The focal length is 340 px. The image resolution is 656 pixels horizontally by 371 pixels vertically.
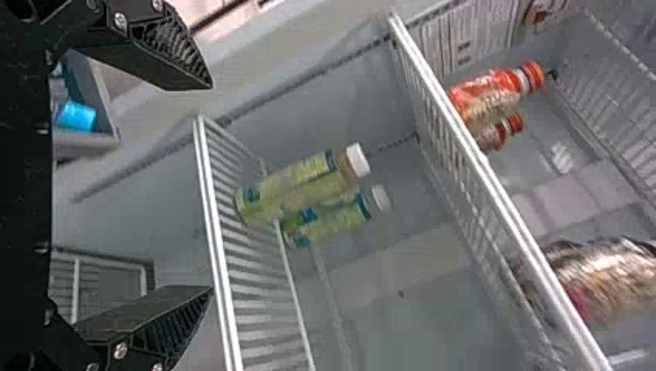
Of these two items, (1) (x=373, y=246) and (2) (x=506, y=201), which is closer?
(2) (x=506, y=201)

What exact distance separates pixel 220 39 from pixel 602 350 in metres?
0.705

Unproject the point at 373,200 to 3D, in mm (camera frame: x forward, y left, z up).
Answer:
(521, -62, -25)

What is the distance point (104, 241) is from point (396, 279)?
2.006 feet

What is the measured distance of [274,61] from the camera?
0.429 meters

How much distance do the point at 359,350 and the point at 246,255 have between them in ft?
1.011

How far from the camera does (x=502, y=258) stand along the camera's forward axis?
0.416m

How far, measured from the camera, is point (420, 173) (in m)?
0.681

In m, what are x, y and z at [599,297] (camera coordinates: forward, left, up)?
(0.282, -0.225, -0.096)

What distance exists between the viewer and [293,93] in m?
0.489

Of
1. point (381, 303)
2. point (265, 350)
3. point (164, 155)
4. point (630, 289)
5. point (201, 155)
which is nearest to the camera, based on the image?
point (630, 289)

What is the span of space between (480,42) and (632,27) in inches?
7.56

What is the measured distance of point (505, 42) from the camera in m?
0.529

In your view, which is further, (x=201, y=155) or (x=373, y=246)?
(x=373, y=246)

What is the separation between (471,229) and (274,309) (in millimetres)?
354

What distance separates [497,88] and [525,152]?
0.311 metres

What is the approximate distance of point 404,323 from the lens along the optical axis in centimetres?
60.8

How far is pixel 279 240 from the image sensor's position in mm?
529

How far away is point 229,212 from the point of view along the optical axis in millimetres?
425

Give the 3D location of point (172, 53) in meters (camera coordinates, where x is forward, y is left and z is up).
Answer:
(0.144, 0.069, 0.056)

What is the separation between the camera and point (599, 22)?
48.3 cm

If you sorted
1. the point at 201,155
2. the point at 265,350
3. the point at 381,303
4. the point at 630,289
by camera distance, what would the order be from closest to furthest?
the point at 630,289 < the point at 265,350 < the point at 201,155 < the point at 381,303

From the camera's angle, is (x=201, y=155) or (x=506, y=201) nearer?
(x=506, y=201)
